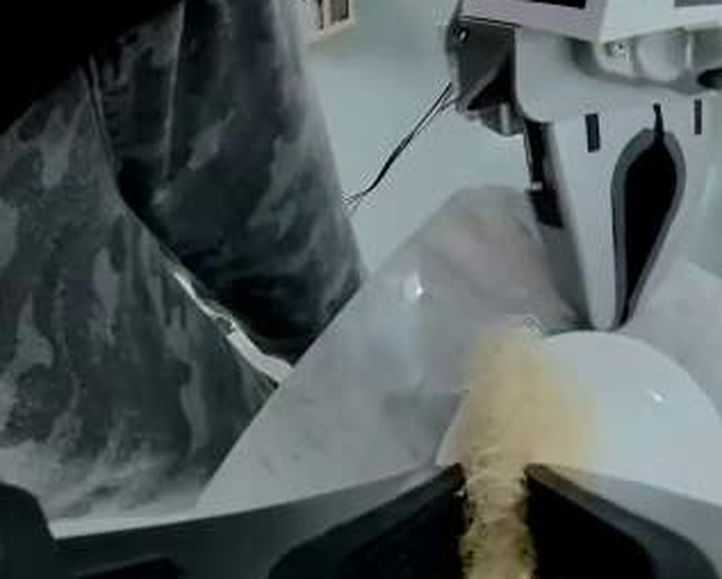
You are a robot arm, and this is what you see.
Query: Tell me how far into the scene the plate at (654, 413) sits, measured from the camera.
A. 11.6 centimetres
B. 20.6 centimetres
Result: A
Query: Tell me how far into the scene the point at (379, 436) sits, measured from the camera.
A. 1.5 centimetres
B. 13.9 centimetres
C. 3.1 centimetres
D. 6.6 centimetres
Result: B
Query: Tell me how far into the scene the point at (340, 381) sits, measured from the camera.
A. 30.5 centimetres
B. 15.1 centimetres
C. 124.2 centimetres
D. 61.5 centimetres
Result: B
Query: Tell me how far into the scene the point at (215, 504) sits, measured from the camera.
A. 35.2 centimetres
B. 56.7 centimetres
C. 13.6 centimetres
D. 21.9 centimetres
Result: C
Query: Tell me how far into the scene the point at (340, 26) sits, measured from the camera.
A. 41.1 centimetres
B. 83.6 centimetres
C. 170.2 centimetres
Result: C
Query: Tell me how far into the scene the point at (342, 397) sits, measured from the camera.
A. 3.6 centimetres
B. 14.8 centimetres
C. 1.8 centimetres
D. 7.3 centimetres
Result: B
